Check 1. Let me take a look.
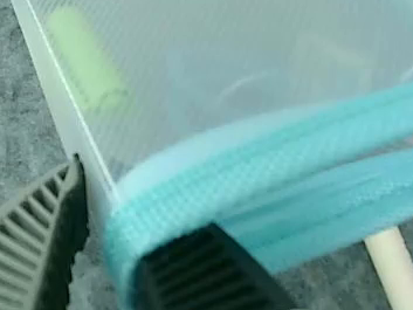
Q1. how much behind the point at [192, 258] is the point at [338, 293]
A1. The point at [338, 293] is 2.9 inches farther back.

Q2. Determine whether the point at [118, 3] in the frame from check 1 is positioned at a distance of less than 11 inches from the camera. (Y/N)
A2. Y.

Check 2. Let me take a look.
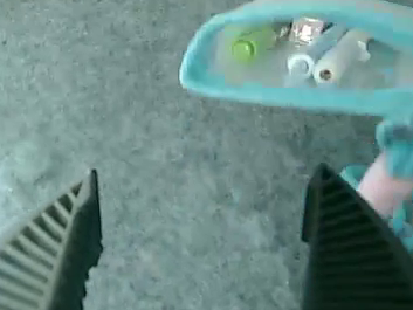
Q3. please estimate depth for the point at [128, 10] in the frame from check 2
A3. Its depth is about 13.4 inches.

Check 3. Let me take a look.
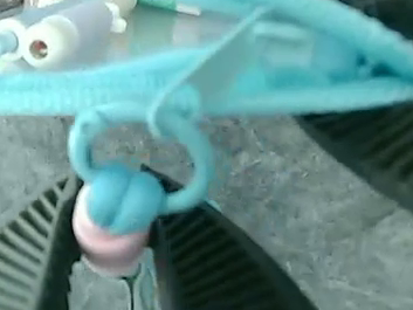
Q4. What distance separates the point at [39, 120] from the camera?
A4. The camera is 8.2 inches from the point at [39, 120].

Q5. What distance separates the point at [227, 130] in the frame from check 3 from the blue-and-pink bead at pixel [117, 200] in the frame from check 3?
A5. I'd say 4.5 inches.

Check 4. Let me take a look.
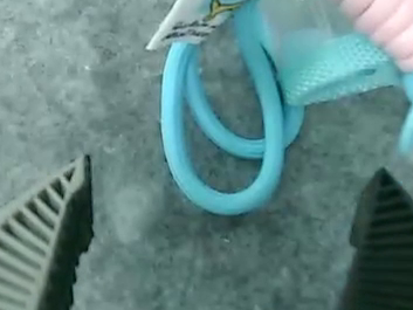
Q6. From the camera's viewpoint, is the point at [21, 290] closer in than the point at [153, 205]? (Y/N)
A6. Y.

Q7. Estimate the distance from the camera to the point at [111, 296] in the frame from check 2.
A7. Approximately 11.8 inches.

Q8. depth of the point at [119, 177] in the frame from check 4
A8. Somewhere near 6.0 inches.

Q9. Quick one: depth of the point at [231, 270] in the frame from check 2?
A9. Maybe 11.8 inches.

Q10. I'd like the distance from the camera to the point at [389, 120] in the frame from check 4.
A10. Maybe 6.3 inches.

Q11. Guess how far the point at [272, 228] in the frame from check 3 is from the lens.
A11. I'd say 8.3 inches.

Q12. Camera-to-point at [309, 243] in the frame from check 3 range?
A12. Estimated at 8.4 inches.

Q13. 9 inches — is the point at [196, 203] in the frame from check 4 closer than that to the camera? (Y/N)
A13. Y.

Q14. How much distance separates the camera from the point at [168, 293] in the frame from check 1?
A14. I'd estimate 3.5 inches.

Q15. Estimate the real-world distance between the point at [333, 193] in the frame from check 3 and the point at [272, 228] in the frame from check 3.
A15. roughly 1.1 inches

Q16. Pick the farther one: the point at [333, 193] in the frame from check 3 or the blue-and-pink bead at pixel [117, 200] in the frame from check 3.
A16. The more distant is the point at [333, 193] in the frame from check 3.

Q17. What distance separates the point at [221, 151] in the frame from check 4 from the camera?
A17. 6.0 inches or so.

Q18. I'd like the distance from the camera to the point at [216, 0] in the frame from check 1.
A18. 6.6 inches, roughly.

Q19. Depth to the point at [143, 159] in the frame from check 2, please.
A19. The point at [143, 159] in the frame from check 2 sits about 12.4 inches away.

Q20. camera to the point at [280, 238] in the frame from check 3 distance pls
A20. 8.3 inches, roughly.

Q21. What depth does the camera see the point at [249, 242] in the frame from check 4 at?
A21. About 6.1 inches.

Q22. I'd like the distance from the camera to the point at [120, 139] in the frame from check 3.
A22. It's roughly 8.2 inches from the lens.

